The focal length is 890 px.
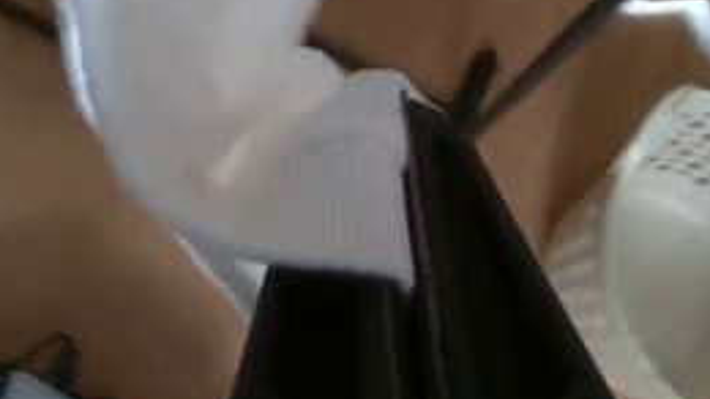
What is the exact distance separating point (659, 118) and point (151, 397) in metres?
0.780

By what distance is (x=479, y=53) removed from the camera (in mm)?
1416

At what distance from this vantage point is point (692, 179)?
53.64 inches

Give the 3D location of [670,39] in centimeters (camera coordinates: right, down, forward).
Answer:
(52.1, -26.6, 148.8)

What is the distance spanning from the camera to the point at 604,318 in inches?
43.86

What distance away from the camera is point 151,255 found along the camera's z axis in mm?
1296

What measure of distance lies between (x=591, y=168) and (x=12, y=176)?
887mm

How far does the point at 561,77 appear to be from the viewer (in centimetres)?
143.9

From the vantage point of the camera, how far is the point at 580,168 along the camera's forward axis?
1.423 meters

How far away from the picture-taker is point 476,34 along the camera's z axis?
1.427m

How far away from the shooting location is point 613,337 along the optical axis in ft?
3.626

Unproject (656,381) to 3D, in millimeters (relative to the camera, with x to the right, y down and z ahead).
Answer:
(361, 218, 1092)

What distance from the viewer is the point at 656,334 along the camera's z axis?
54.16 inches

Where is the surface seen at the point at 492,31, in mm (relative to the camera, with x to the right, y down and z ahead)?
(219, -270, 1433)
